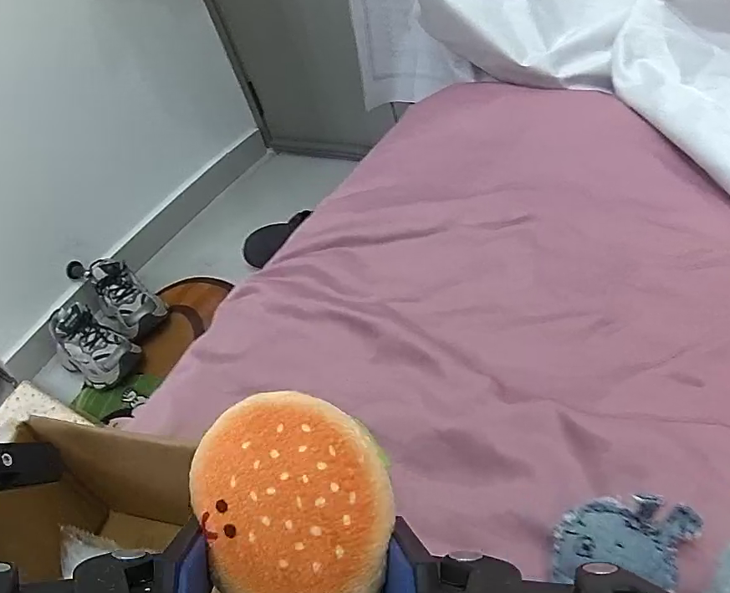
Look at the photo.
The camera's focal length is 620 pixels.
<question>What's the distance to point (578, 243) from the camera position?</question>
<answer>about 412 millimeters</answer>
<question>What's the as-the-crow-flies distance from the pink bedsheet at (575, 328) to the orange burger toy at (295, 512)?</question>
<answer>about 282 millimeters</answer>
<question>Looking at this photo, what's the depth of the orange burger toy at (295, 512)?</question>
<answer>about 114 millimeters</answer>
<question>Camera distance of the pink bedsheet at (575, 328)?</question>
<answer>about 358 millimeters</answer>
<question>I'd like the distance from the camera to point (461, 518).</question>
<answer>about 290 millimeters</answer>
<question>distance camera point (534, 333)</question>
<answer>about 364 millimeters</answer>
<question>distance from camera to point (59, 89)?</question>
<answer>about 1177 millimeters</answer>
